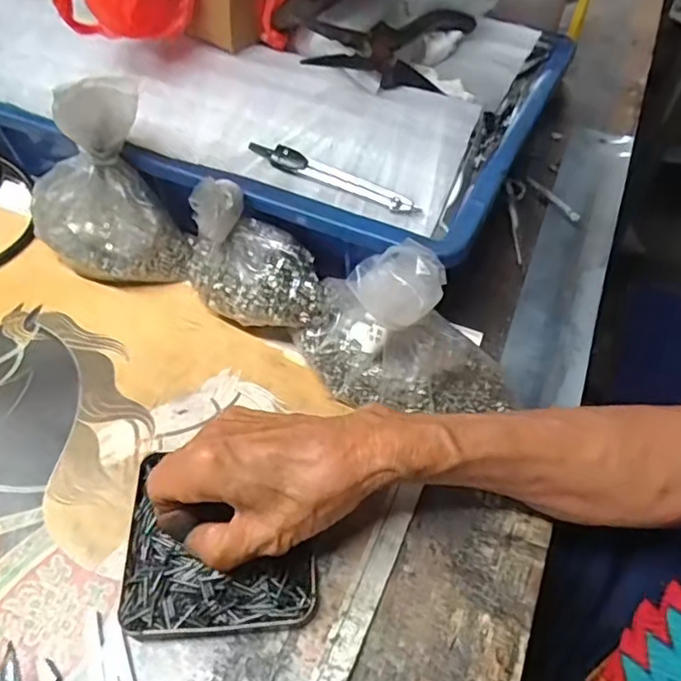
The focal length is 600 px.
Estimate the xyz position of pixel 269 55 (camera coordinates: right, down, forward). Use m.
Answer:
(-0.050, -0.200, 0.424)

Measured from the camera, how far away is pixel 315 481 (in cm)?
26.4

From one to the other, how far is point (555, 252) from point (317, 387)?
209 mm

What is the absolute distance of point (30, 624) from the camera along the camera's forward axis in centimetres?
29.9

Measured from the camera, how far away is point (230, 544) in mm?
272

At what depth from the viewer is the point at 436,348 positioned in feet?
1.120

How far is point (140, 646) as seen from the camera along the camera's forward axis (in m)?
0.293

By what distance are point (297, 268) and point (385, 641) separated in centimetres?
21.2

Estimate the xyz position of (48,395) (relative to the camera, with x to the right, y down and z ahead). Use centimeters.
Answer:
(-18.4, 3.5, 38.2)

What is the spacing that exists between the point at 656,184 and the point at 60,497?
1.455m

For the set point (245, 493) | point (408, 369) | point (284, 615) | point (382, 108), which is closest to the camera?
point (245, 493)

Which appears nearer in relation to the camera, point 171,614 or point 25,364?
point 171,614

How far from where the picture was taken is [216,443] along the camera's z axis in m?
0.270

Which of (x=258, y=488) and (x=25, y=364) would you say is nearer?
(x=258, y=488)

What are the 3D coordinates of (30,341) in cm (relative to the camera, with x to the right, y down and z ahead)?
(-20.8, 0.1, 40.6)

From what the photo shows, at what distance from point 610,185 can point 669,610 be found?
34.2 centimetres

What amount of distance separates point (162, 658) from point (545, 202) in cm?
40.4

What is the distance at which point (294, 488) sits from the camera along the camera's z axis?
26.4cm

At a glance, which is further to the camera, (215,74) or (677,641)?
(215,74)

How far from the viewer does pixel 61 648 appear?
0.293 meters

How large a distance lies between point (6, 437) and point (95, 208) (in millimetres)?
159

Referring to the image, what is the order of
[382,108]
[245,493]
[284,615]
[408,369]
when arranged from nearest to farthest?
1. [245,493]
2. [284,615]
3. [408,369]
4. [382,108]

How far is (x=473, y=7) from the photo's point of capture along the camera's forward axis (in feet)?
1.447
